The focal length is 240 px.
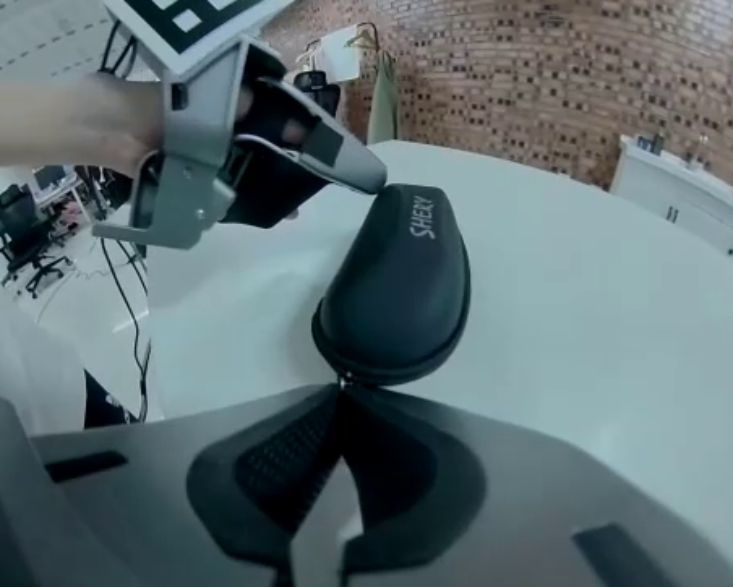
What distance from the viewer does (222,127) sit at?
82mm

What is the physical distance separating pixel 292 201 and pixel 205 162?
65mm

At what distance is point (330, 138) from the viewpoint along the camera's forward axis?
11.6 centimetres

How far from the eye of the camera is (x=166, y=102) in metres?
0.065

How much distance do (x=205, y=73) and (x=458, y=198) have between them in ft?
1.016

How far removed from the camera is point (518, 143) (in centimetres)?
152.7

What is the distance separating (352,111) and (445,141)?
119.3cm

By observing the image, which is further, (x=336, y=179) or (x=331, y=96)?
(x=331, y=96)

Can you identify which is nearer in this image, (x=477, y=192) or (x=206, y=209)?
(x=206, y=209)

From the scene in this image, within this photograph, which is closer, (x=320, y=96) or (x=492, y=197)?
(x=492, y=197)

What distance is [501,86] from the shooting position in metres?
1.341

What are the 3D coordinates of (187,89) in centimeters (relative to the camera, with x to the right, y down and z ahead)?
(-7.5, -8.6, 6.7)

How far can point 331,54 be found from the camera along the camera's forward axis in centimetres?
161.3

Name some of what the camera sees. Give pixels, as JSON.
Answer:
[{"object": "case", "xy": [398, 281]}]

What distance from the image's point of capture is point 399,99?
1.962 metres

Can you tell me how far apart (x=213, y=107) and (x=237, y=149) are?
35mm

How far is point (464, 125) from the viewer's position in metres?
1.732

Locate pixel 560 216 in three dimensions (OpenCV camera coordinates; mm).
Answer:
(250, -91, 265)
